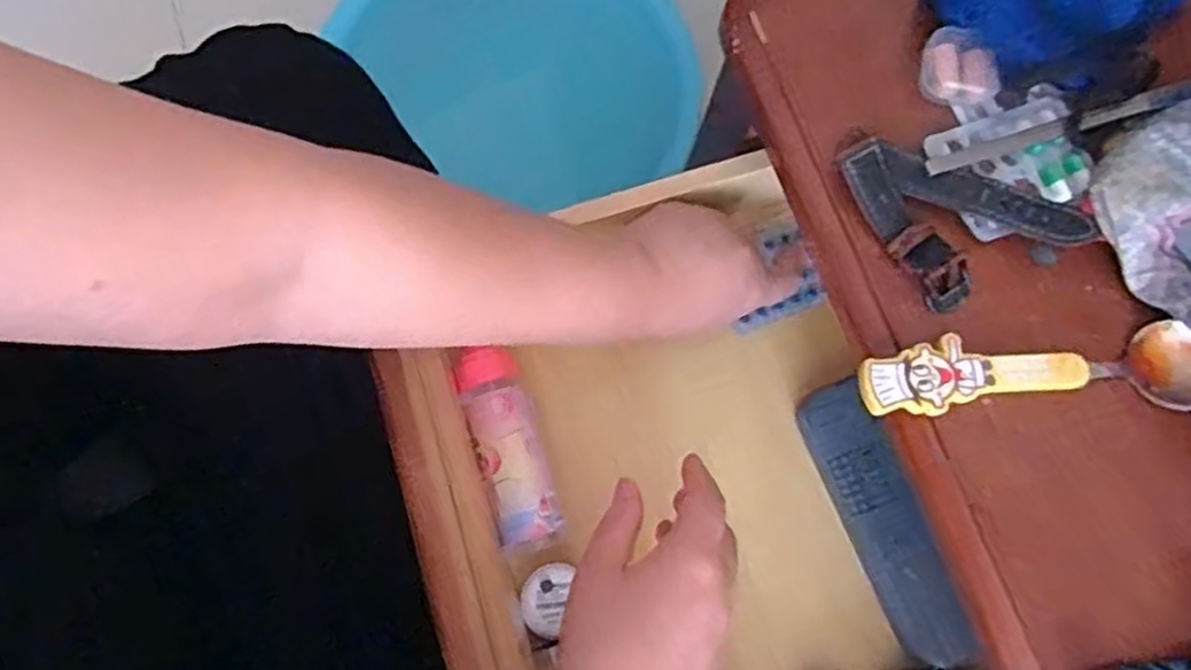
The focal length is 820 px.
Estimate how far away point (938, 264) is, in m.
0.364
